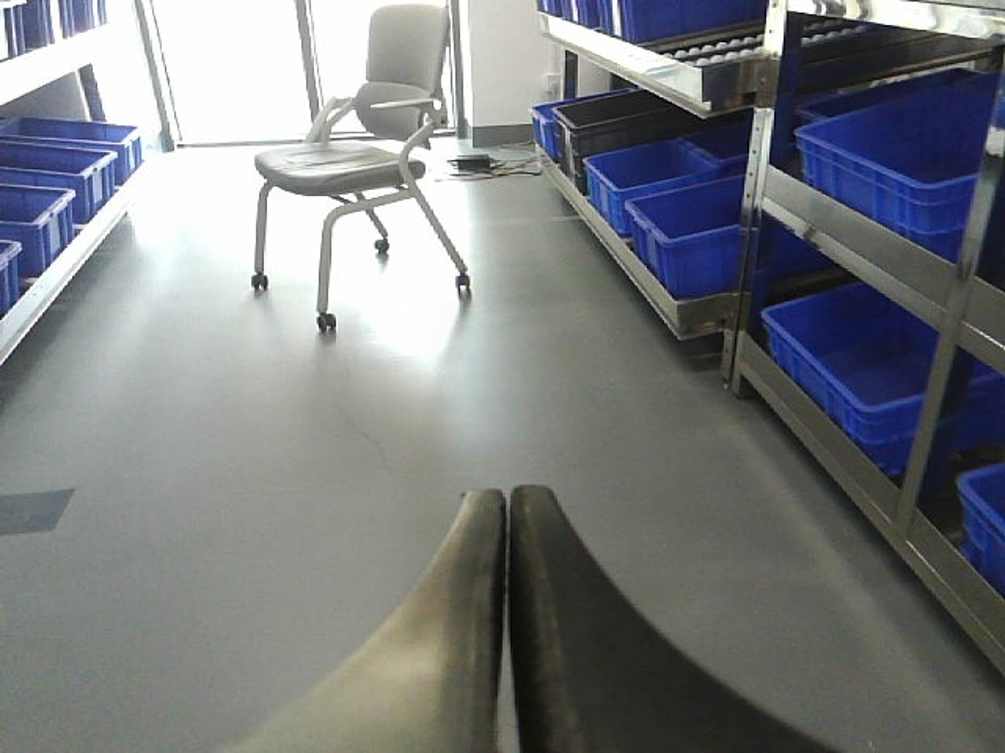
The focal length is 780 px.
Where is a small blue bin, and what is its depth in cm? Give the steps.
Position in the image: (982, 487)
Opposite edges: (981, 469), (981, 573)
Apparent size = 573 − 469 = 104 px
True size ≈ 15.0 cm
Distance from the camera = focal length × true size ÷ apparent size = 780 × 15.0 ÷ 104 = 112.5 cm
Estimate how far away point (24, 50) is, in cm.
230.8
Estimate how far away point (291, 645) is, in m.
1.282
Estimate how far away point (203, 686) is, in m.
1.214
